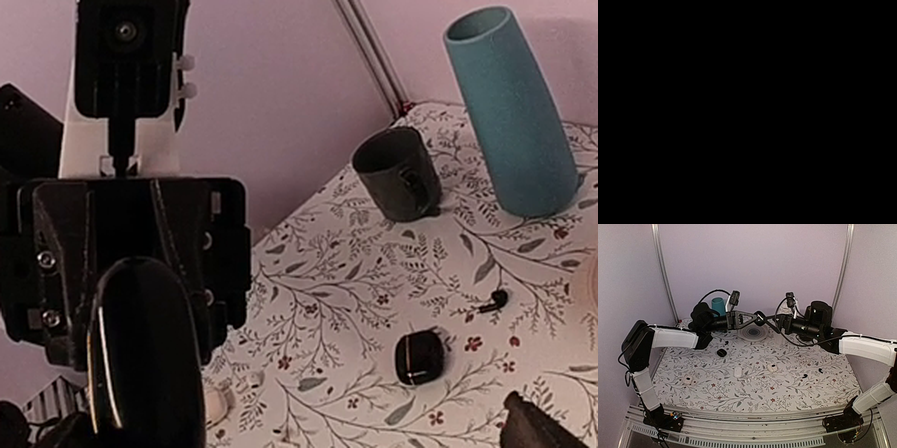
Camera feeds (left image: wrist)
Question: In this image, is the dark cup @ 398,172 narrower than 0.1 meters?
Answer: yes

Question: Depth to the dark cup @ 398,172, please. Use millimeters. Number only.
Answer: 581

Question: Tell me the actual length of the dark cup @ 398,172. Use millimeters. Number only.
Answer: 117

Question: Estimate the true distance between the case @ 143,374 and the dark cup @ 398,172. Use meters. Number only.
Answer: 0.508

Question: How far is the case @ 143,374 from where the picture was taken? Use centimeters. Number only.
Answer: 9.6

